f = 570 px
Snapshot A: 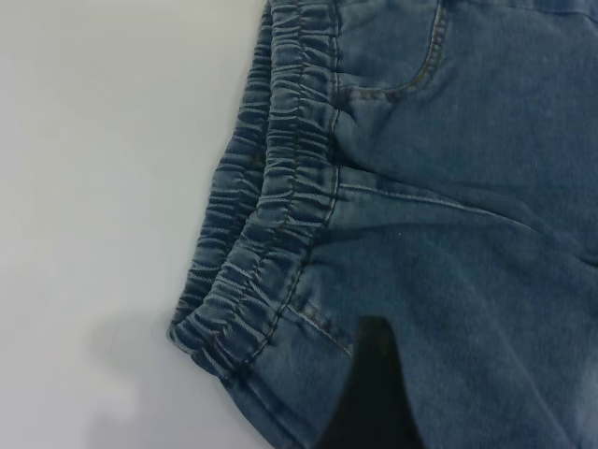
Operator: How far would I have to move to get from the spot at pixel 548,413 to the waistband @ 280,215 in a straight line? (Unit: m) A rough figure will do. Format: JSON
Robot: {"estimate_m": 0.19}
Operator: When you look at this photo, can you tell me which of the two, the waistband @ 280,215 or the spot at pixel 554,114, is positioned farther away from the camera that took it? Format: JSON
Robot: {"estimate": "spot at pixel 554,114"}
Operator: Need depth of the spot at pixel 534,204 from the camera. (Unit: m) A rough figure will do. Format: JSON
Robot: {"estimate_m": 0.37}
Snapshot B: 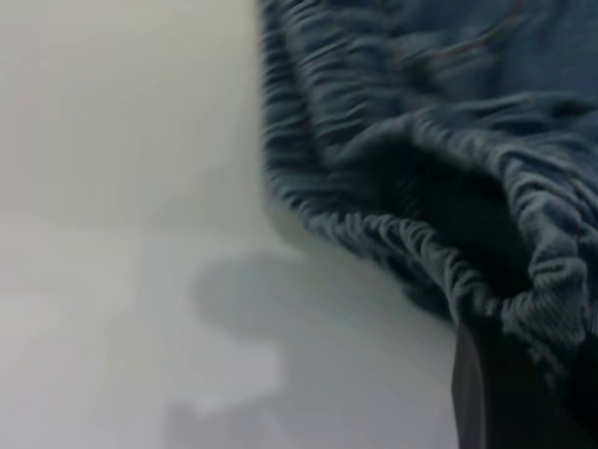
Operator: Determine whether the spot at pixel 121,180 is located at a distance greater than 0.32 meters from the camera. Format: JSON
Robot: {"estimate": false}
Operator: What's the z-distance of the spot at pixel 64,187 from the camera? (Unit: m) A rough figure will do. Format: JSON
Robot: {"estimate_m": 0.24}
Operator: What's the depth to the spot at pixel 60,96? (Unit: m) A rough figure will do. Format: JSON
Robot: {"estimate_m": 0.24}
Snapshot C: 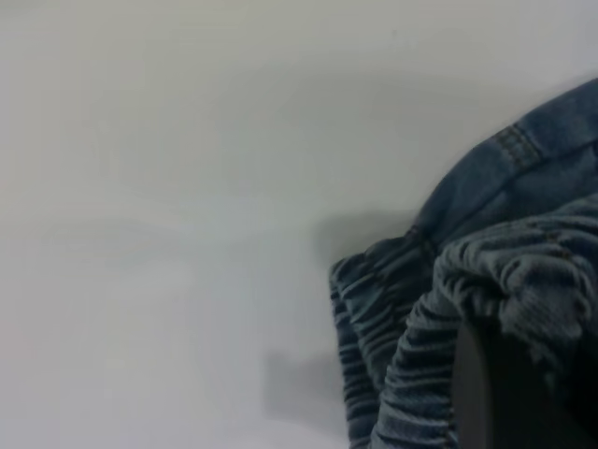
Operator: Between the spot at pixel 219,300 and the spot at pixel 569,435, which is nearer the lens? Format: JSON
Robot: {"estimate": "spot at pixel 569,435"}
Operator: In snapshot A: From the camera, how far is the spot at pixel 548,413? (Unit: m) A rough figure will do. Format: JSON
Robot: {"estimate_m": 0.34}
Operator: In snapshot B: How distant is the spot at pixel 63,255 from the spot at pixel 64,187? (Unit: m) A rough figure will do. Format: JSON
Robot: {"estimate_m": 0.03}
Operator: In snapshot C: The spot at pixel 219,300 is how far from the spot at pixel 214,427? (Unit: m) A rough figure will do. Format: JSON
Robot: {"estimate_m": 0.06}
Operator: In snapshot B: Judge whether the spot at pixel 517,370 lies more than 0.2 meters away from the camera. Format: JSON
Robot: {"estimate": false}
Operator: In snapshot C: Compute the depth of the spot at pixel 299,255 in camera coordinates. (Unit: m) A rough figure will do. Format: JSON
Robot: {"estimate_m": 0.26}
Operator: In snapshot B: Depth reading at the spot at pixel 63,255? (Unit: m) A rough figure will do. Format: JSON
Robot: {"estimate_m": 0.23}
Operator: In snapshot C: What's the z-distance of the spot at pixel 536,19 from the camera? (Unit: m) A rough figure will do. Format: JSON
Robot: {"estimate_m": 0.26}
